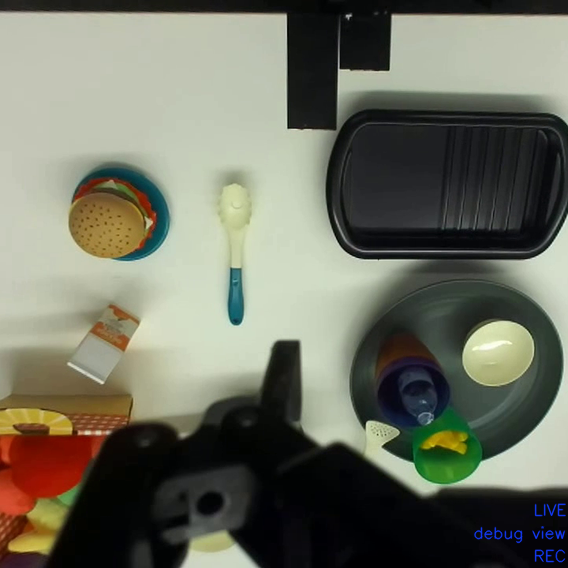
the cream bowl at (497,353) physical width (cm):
8.5
